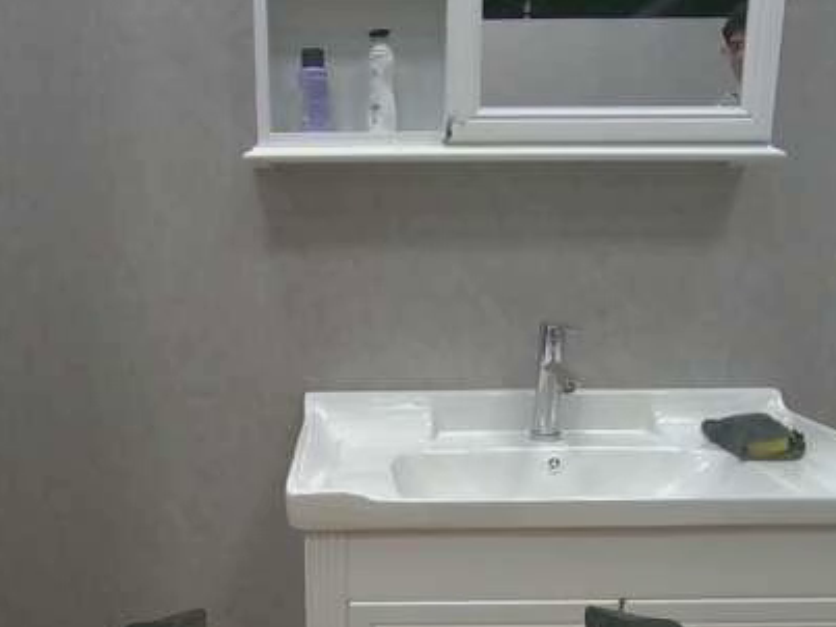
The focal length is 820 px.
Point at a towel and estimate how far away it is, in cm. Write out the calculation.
Position in the image: (756, 439)
Edge pixels: (704, 437), (803, 437)
Span in pixels = 803 - 704 = 99 px
Physical span ~ 14.4 cm
Distance = focal length * physical span / span in pixels = 820 * 14.4 / 99 = 119.3 cm
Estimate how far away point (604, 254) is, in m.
1.343
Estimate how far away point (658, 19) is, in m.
1.186
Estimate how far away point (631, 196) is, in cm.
132.2
